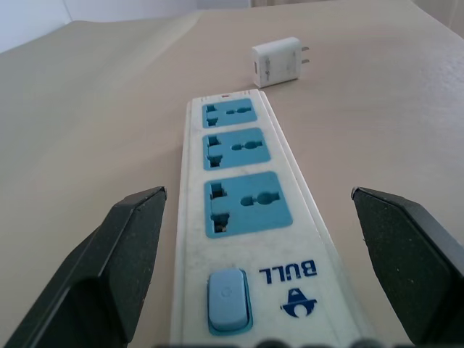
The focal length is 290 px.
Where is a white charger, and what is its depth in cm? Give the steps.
Pixel: (277, 61)
Endpoints: (253, 68), (301, 56)
Size in the image = sqrt((301 - 253)**2 + (68 - 56)**2) = 49 px
Actual size ~ 4.6 cm
Distance from the camera = focal length * actual size / size in the image = 290 * 4.6 / 49 = 27.2 cm
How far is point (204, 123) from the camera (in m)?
0.17
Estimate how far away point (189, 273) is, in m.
0.09
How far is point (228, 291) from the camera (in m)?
0.09
